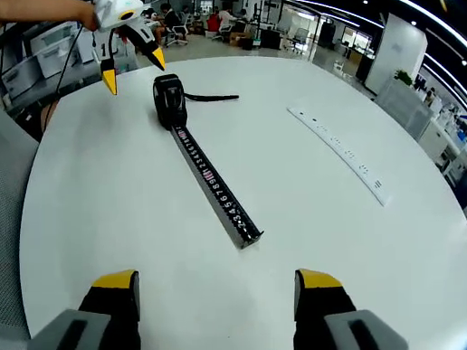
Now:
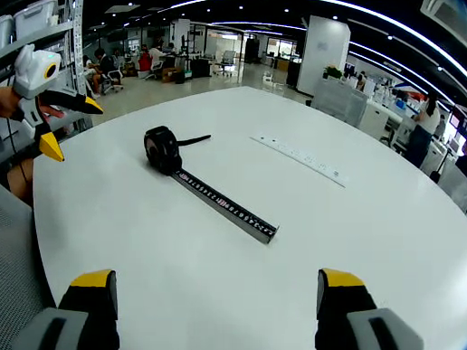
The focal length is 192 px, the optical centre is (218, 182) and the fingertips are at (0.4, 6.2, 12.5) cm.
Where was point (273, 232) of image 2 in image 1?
[254, 237]
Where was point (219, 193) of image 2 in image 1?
[209, 164]
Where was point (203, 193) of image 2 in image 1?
[192, 159]
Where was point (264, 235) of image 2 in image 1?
[240, 237]
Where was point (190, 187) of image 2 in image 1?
[183, 148]
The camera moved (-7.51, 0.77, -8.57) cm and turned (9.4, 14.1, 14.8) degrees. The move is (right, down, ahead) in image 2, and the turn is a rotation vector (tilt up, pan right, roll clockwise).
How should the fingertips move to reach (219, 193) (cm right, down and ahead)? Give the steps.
Same point in image 1: (209, 164)
Lens distortion: small
Without the rotation = (209, 164) rotated by (-9.4, -14.1, -14.8) degrees = (160, 205)
Disparity in x = 160 - 219 = -59 px
Pixels from centre = 160 - 218 = -58 px
Depth = (focal length * move right - pixels from centre * move ahead) / disparity = (192 * (-7.51) - (-58) * (-8.57)) / (-59) = (-1441.92 - 497.06) / (-59) = -1938.98 / (-59) = 32.9 cm
Right of the camera = (x - centre x) * depth / focal length = (219 - 218) * 32.9 / 192 = 0.2 cm
Down from the camera = (y - centre y) * depth / focal length = (193 - 182) * 32.9 / 192 = 1.9 cm
Offset = (right, down, depth) - fingertips = (0.2, 1.9, 32.9) - (0.4, 6.2, 12.5) = (-0.2, -4.3, 20.4) cm
Between the fingers? no
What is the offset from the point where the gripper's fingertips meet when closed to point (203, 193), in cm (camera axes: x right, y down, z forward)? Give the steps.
Same point in image 1: (192, 159)
Lens distortion: small
Without the rotation = (192, 159) rotated by (-9.4, -14.1, -14.8) degrees = (140, 204)
Disparity in x = 140 - 203 = -63 px
Pixels from centre = 140 - 218 = -78 px
Depth = (focal length * move right - pixels from centre * move ahead) / disparity = (192 * (-7.51) - (-78) * (-8.57)) / (-63) = (-1441.92 - 668.46) / (-63) = -2110.38 / (-63) = 33.5 cm
Right of the camera ≈ -2.8 cm
Down from the camera ≈ 2.0 cm
Offset = (right, down, depth) - fingertips = (-2.8, 2.0, 33.5) - (0.4, 6.2, 12.5) = (-3.2, -4.2, 21.0) cm
Between the fingers? no
